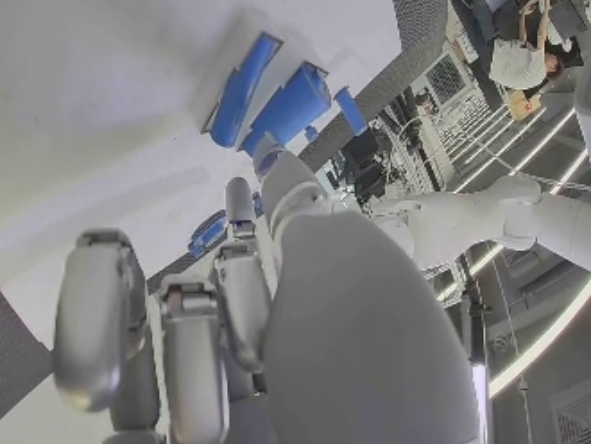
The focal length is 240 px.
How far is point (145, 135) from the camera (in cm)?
10.6
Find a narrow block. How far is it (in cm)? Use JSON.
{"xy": [242, 88], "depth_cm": 10.6}
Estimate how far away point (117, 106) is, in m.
0.078
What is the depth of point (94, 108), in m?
0.069
